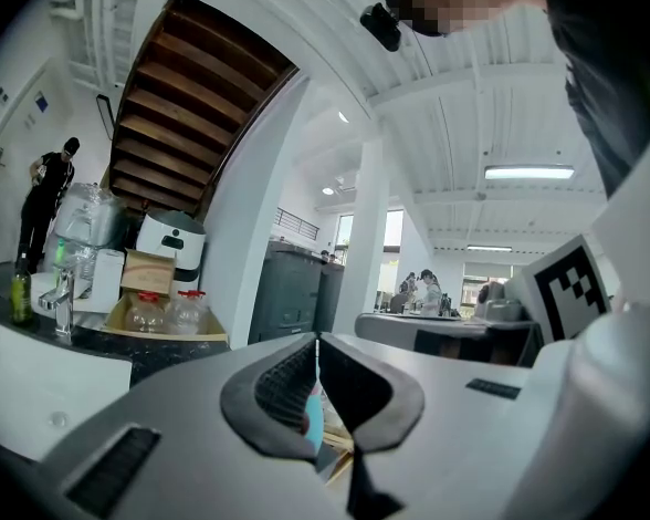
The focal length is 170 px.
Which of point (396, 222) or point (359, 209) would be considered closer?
point (359, 209)

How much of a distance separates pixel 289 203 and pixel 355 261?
667.3 centimetres

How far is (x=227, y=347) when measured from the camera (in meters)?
0.47

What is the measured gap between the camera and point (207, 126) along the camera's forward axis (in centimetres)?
111.0

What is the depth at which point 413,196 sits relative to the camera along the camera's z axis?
260.6 centimetres

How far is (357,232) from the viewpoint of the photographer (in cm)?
139.7

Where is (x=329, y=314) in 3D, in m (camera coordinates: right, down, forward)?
(0.051, 0.545, 1.616)

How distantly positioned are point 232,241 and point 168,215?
621 millimetres

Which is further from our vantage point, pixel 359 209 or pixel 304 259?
pixel 359 209

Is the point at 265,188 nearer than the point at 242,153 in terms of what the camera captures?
Yes

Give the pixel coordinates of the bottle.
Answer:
(313, 413)

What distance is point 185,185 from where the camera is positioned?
1.53 meters

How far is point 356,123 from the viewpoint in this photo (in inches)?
52.45

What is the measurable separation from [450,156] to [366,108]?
129.3 centimetres

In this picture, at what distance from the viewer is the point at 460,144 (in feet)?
4.55

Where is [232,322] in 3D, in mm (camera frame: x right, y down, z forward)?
(-456, 316, 740)

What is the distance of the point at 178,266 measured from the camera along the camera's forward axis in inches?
38.73

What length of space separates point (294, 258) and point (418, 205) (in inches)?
103.75
